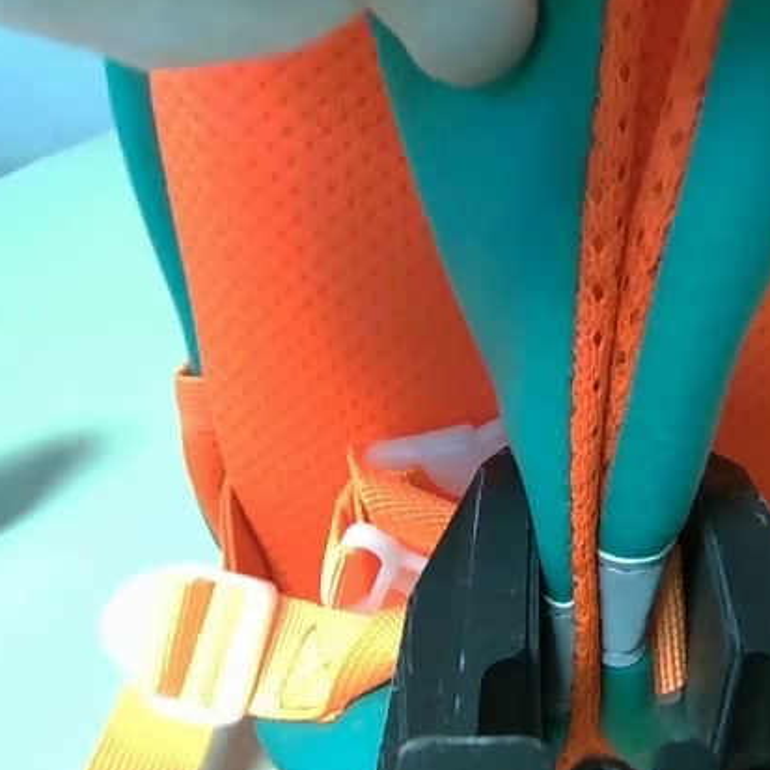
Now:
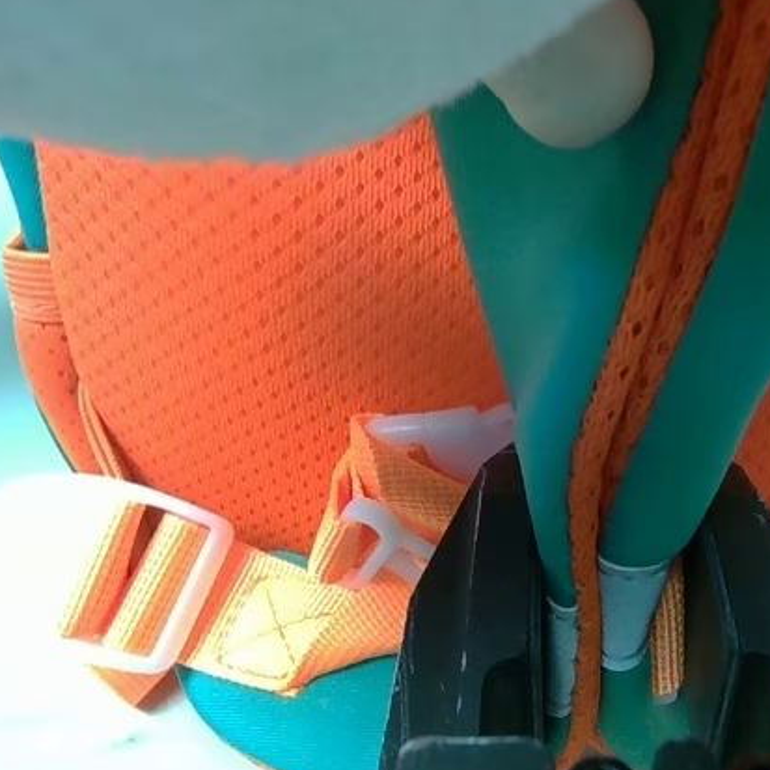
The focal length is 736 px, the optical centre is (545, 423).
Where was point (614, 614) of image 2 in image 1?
moved
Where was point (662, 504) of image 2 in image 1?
moved
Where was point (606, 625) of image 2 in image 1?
moved
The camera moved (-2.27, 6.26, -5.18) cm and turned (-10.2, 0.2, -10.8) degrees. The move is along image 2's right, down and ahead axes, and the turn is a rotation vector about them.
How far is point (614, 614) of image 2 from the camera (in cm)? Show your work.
Same point in image 1: it moved, so can't triangulate
Estimated depth ≈ 9.7 cm
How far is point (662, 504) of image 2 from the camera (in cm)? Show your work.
Same point in image 1: it moved, so can't triangulate
Estimated depth ≈ 8.7 cm
